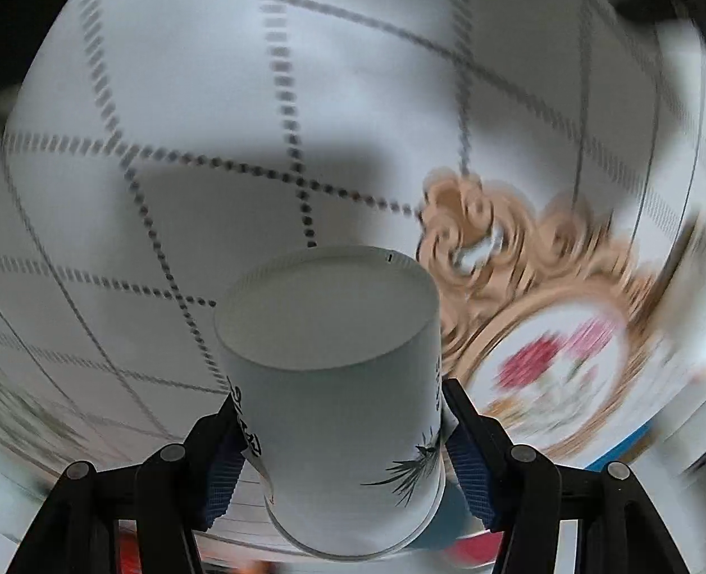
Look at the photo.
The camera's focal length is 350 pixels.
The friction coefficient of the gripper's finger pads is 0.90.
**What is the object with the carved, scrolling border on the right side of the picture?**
It is an ornate tan or light brown item with an oval panel decorated with pink and red flowers.

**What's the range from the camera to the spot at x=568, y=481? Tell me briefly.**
Estimated at 62 millimeters.

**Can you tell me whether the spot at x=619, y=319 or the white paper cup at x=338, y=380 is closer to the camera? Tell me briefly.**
That's the white paper cup at x=338, y=380.

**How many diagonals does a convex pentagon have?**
A convex pentagon has five diagonals.

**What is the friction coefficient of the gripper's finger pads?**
It is 0.90.

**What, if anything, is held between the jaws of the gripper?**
The gripper is holding a white cup with dark markings and a plant-like design.

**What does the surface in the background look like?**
It is a white or pale grey surface with a checked pattern of dark, broken lines.

